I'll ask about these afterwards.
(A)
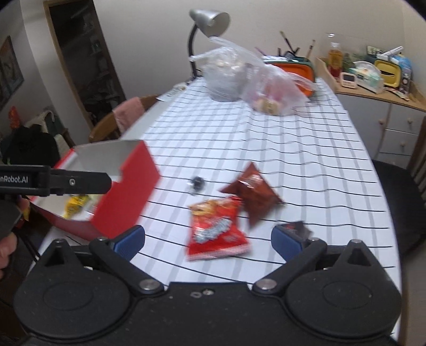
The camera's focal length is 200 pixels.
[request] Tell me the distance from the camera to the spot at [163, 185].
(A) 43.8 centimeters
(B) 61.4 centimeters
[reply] A
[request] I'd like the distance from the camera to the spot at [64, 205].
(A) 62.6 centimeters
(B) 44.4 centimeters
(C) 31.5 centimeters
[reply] B
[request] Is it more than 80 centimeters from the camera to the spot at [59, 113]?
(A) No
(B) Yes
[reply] B
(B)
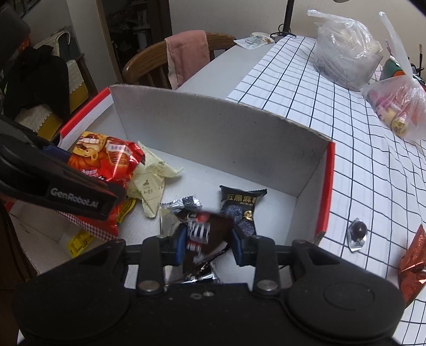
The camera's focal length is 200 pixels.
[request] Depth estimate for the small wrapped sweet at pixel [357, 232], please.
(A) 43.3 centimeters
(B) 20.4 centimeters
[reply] B
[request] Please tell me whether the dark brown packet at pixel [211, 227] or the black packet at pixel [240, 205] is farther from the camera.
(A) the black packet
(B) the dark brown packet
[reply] A
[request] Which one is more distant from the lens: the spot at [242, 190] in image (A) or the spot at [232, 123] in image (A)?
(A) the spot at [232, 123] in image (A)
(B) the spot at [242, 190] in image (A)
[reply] A
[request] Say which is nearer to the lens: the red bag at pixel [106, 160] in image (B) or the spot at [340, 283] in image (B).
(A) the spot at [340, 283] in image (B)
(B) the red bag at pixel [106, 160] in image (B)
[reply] A
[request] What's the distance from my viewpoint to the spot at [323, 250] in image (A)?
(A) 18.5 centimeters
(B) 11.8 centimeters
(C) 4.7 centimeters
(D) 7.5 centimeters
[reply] D
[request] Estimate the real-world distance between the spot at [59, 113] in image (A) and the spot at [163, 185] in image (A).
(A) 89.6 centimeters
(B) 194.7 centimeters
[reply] B
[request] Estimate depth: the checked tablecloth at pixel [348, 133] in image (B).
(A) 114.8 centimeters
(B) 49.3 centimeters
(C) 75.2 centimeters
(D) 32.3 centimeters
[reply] D
